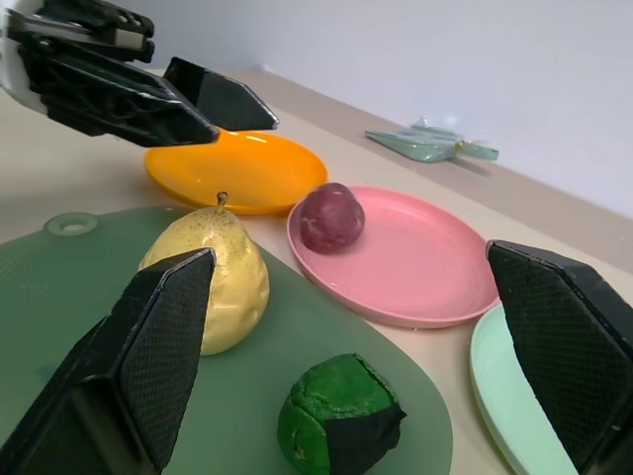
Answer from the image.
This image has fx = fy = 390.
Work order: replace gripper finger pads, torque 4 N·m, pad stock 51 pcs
Give me the range from the camera to the point at 513,181. 0.607 meters
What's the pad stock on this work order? 51 pcs
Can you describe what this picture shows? A tabletop seen between open black gripper jaws, with a yellow pear-like object and a green ball with a black patch on a green mat, orange, pink and pale green plates, a dark red round object, a wrapped item at the back and another black gripper at upper left.
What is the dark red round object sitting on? It's sitting on the pink plate.
From where the camera is, is the point at 584,424 the more distant one compared to the spot at 59,266? Write 1 for yes and 0 for no. 0
I need the actual distance from the spot at 59,266 to the point at 134,305, not the on-screen one. 0.256 meters
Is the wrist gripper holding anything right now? No, its jaws are open and it isn't holding anything.
